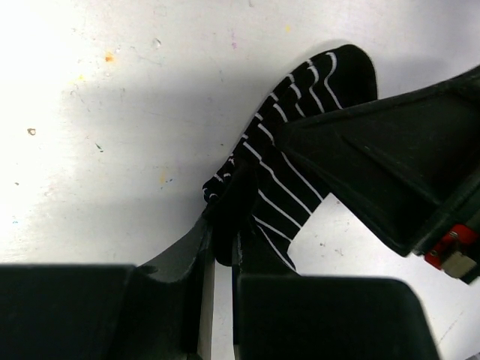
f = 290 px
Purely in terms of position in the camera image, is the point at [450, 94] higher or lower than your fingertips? Higher.
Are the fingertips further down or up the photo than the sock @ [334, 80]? Down.
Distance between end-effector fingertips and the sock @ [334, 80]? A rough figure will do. 0.10 m.
